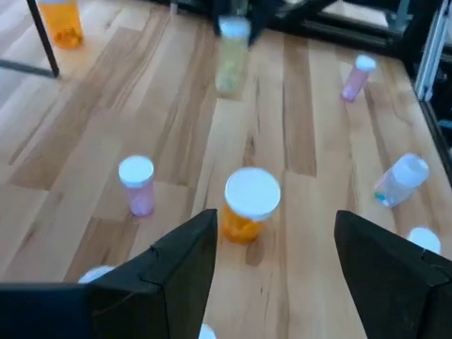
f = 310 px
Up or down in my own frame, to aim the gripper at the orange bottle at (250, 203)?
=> down
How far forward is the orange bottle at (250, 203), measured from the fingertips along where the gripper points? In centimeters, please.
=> 11.9
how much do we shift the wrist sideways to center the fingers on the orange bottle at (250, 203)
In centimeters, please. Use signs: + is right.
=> -1.4
